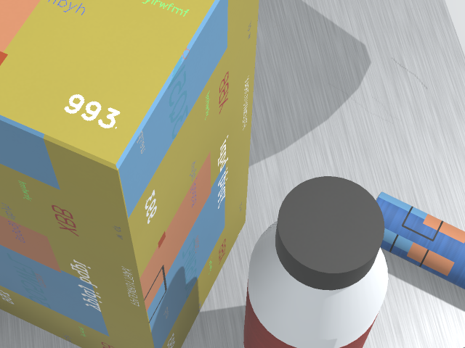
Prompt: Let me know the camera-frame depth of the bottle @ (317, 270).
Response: 25.4 cm

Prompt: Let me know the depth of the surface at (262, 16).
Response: 44.4 cm

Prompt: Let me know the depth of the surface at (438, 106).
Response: 42.1 cm

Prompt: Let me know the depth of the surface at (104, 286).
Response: 28.1 cm

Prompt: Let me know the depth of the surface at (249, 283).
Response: 29.4 cm

